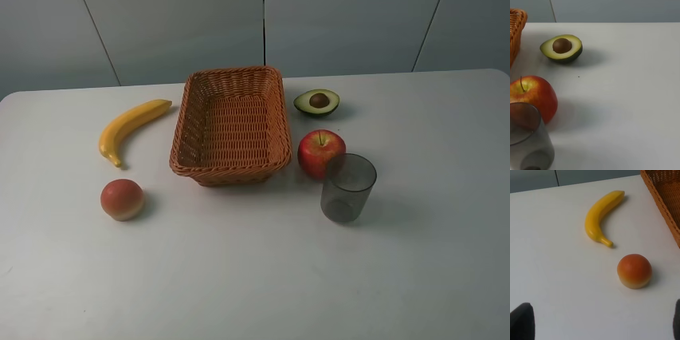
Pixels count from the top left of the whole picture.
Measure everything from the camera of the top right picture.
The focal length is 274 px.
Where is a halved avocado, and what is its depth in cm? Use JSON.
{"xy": [561, 48], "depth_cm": 54.1}
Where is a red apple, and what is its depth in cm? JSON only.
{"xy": [530, 95], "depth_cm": 41.4}
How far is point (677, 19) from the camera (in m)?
0.844
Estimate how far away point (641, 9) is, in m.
0.826
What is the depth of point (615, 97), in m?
0.502
